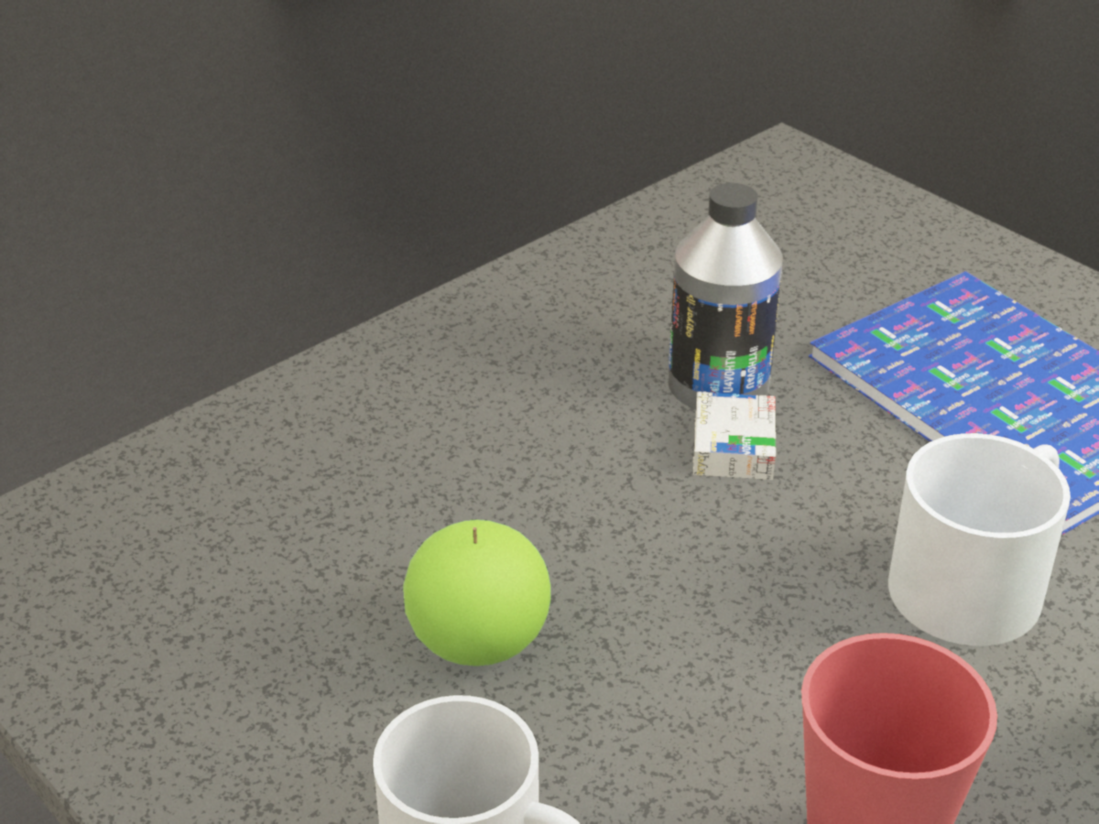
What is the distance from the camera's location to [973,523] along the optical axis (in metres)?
0.985

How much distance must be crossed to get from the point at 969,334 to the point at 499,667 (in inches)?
17.27

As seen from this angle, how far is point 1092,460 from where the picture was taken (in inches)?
40.97

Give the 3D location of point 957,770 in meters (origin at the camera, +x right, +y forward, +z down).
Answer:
(0.178, 0.724, 0.156)

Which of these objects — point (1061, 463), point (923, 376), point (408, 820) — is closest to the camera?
point (408, 820)

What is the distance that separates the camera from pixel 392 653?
3.037 ft

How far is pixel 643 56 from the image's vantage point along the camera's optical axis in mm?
3380

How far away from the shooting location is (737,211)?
1023mm

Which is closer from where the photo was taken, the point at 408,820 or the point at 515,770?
the point at 408,820

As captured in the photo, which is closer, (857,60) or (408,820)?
(408,820)

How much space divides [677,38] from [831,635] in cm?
266.6

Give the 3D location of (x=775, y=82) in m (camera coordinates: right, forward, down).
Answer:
(0.447, 3.287, -0.652)

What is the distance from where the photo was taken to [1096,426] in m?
1.068

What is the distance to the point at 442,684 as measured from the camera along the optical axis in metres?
0.907

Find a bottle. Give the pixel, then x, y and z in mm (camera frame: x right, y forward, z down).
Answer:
[724,301], at (110, 1042, -69)

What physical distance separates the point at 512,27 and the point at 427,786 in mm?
2856

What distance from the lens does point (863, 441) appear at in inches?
42.29

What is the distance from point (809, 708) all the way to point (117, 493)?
19.10 inches

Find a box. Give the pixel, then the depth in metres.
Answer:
(734, 436), 1.045 metres
